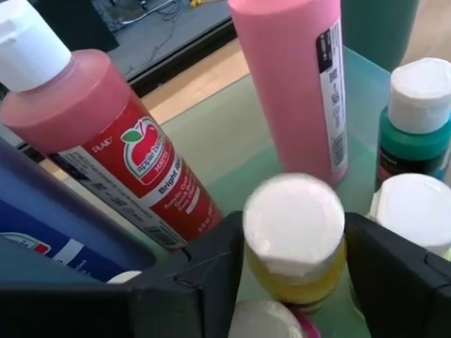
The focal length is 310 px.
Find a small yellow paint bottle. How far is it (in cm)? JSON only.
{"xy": [296, 238], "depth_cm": 8.9}
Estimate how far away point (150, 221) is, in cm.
17.2
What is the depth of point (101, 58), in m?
0.128
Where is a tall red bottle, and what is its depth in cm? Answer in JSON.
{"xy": [112, 141], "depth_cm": 13.1}
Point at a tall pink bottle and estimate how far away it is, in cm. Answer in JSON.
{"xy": [296, 76], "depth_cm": 14.2}
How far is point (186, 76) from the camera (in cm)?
36.0
